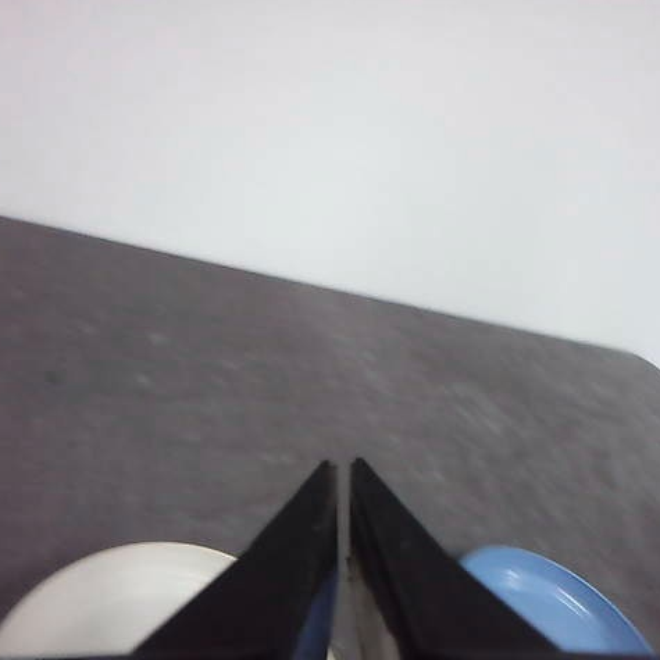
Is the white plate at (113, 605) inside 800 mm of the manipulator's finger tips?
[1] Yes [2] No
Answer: 1
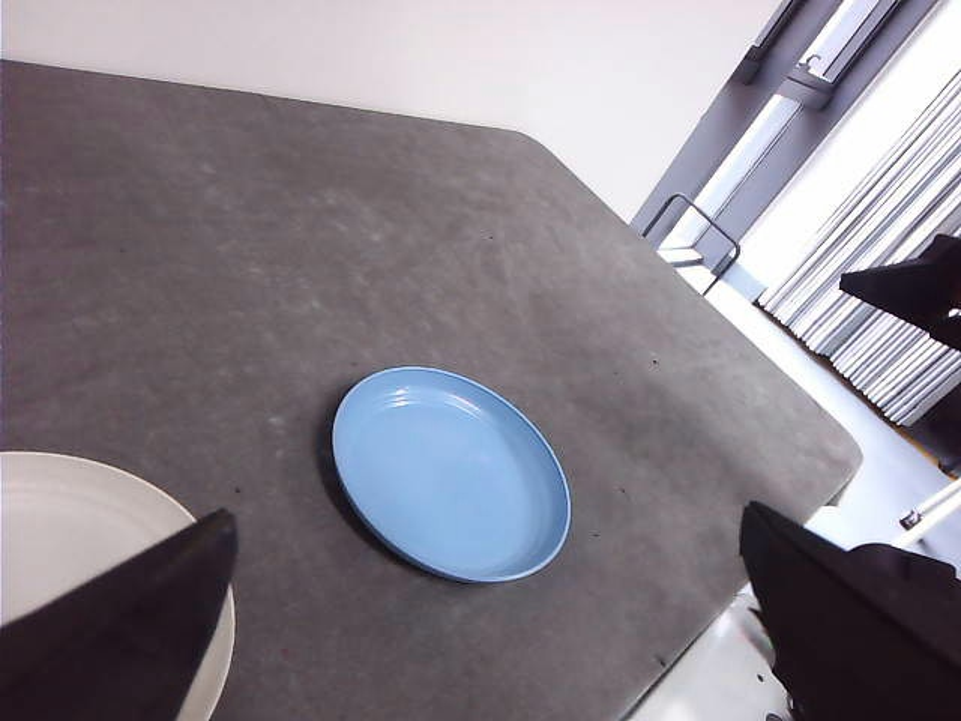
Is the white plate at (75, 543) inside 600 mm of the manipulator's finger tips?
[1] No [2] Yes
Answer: 2
